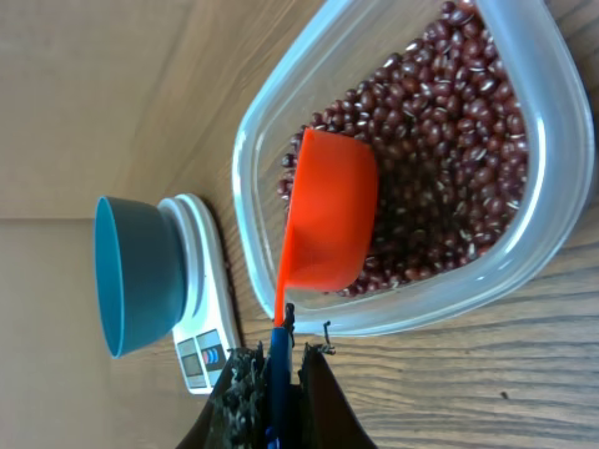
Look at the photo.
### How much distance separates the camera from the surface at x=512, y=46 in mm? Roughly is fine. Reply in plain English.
As far as I can tell, the surface at x=512, y=46 is 97 mm from the camera.

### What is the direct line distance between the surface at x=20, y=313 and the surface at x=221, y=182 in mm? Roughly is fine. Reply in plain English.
As the crow flies, the surface at x=20, y=313 to the surface at x=221, y=182 is 905 mm.

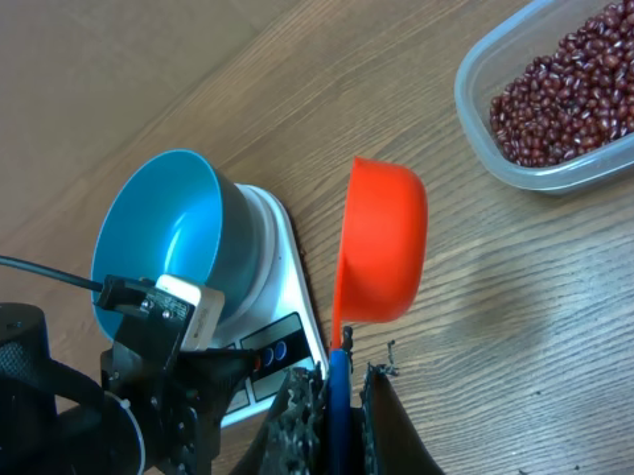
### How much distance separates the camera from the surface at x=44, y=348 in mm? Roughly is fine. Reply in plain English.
As far as I can tell, the surface at x=44, y=348 is 214 mm from the camera.

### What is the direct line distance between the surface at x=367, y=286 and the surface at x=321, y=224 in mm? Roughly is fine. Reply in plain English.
As the crow flies, the surface at x=367, y=286 to the surface at x=321, y=224 is 280 mm.

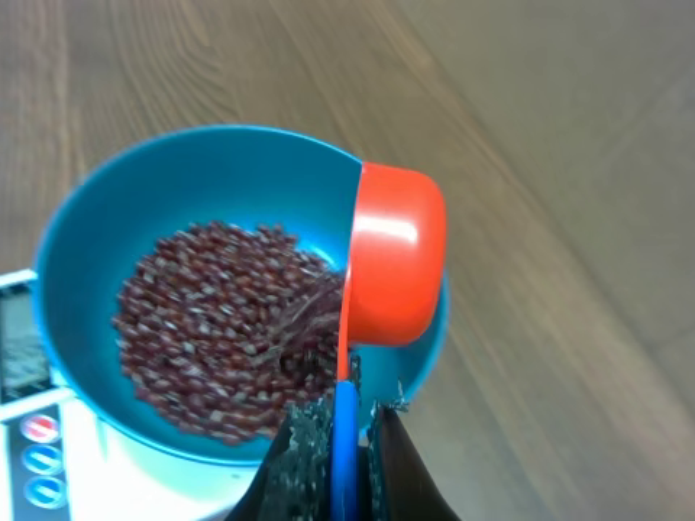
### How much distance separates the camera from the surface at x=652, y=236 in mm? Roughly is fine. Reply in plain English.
As far as I can tell, the surface at x=652, y=236 is 351 mm from the camera.

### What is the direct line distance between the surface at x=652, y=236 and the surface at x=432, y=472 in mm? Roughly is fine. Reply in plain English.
As the crow flies, the surface at x=652, y=236 to the surface at x=432, y=472 is 245 mm.

